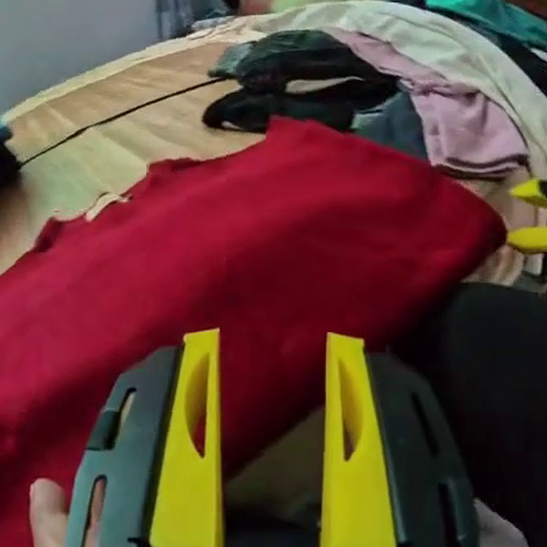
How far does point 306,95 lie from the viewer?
0.809m

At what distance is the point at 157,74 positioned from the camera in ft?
4.179

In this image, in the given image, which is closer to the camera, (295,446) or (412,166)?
(295,446)

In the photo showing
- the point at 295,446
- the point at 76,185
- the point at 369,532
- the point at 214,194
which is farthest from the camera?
the point at 76,185

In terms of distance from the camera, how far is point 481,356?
0.936ft

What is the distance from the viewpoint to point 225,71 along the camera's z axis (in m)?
1.073

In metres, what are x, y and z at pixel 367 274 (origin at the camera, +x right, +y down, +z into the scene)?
(0.094, -0.001, 0.348)

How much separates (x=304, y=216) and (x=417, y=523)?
13.79 inches

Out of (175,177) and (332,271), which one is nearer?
(332,271)

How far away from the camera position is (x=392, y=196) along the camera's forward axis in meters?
0.432

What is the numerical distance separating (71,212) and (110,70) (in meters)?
1.426

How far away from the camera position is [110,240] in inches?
16.38

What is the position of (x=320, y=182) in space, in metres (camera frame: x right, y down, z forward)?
(0.060, -0.119, 0.456)

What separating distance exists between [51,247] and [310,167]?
1.302 ft

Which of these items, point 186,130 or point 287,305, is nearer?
point 287,305

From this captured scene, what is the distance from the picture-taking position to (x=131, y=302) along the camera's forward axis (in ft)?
1.061

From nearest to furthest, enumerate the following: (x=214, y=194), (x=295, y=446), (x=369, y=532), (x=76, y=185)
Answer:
(x=369, y=532)
(x=295, y=446)
(x=214, y=194)
(x=76, y=185)

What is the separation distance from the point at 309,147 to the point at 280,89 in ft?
1.281

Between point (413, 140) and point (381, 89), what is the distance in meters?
0.268

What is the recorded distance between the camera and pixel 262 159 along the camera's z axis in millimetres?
540

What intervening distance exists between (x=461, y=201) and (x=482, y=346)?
0.217m

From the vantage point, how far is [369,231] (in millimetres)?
385

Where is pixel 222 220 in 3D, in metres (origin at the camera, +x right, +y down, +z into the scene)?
(-0.057, -0.061, 0.402)
